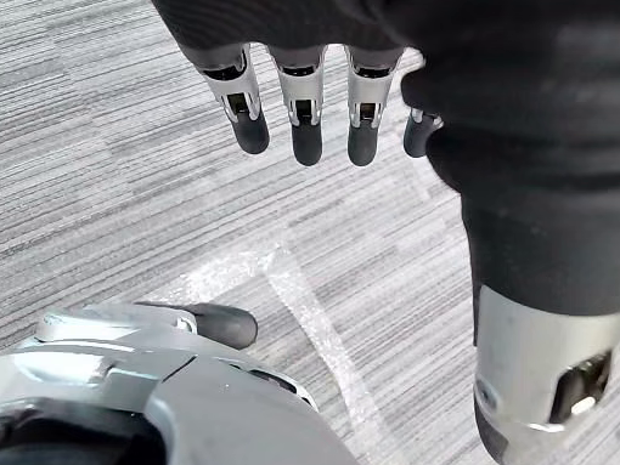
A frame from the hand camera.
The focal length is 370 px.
1. What distance separates pixel (370, 118) from pixel (570, 305) (m)?
0.128
2. From where the camera sits, does pixel (492, 101) lie nearer than pixel (330, 443)? Return a boolean.
true
3. Along the viewing direction, how far away is pixel (370, 118) (m)?
0.171
4. Range to pixel (253, 251) (m)?
0.579
5. depth from camera for pixel (254, 420)
In m, please.
0.144
6. If you measured from the camera, would pixel (570, 305) or pixel (97, 418) be closer?
pixel (570, 305)
